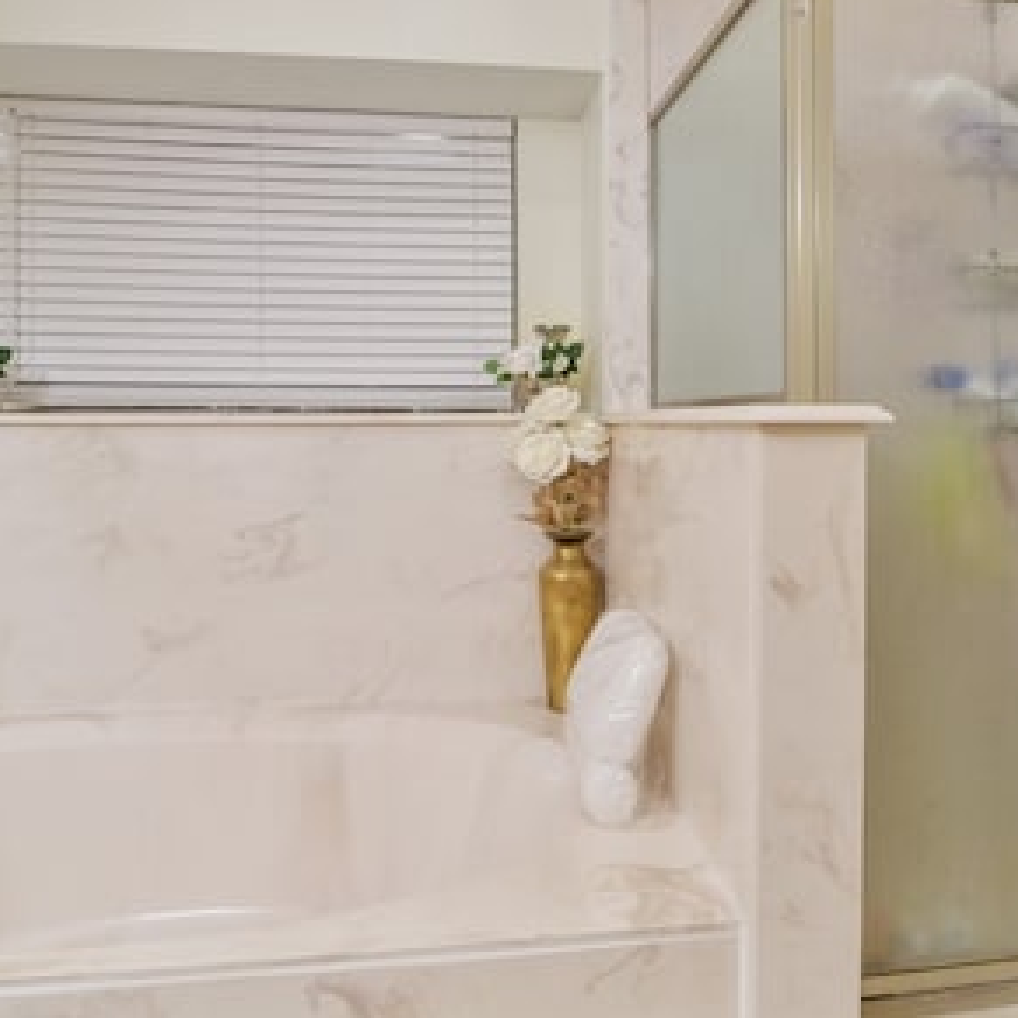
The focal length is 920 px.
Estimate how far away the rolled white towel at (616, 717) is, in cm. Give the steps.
Endpoints: (632, 609), (593, 821)
Real size ≈ 31.8 cm
Size in pixels = sqrt((632 - 593)^2 + (821 - 609)^2) = 216 px
Distance = focal length * real size / size in pixels = 920 * 31.8 / 216 = 135.4 cm
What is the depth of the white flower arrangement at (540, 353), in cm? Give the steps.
Endpoints: (486, 359), (583, 357)
Real size ≈ 22.1 cm
Size in pixels = sqrt((583 - 486)^2 + (359 - 357)^2) = 97 px
Distance = focal length * real size / size in pixels = 920 * 22.1 / 97 = 209.6 cm
